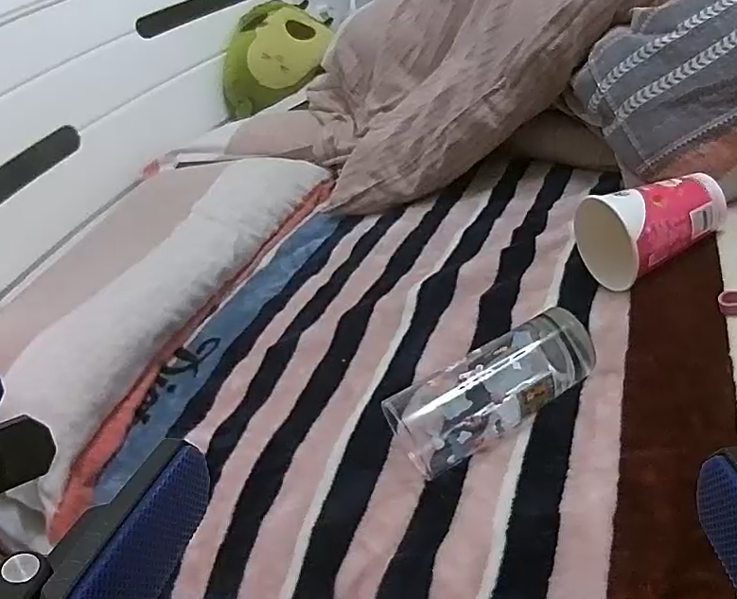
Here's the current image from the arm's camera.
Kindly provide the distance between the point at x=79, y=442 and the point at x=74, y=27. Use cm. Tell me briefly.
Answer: About 88.8 cm, straight-line.
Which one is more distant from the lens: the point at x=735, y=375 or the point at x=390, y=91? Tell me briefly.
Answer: Probably the point at x=390, y=91.
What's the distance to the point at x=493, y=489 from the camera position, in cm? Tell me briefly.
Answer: Roughly 35.1 cm.
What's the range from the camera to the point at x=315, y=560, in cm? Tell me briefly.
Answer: Roughly 36.1 cm.
